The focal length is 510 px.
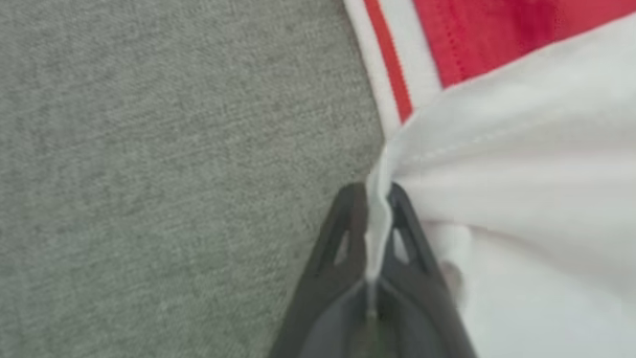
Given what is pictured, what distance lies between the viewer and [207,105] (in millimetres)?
116

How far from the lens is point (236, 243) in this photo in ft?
0.359

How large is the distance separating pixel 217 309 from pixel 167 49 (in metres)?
0.060

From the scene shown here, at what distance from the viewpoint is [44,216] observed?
4.41 inches

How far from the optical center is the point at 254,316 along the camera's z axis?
10.6 centimetres

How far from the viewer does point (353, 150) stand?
0.113 metres

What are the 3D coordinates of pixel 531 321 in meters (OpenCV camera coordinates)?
(0.043, 0.029, 0.101)

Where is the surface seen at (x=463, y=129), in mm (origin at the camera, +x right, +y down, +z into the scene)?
(31, -11, 105)

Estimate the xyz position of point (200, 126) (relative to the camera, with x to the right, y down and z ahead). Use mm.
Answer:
(-26, -12, 115)

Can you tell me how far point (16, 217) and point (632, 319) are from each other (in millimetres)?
131

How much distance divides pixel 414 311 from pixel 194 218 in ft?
0.182

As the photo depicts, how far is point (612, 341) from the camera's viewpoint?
10.1 cm

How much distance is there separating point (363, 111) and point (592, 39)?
0.177 ft

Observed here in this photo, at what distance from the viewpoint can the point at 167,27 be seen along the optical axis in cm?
12.1

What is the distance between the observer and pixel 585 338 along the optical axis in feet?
0.330

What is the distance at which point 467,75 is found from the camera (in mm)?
114

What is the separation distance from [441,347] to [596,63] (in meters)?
0.075

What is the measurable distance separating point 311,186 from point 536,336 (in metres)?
0.055
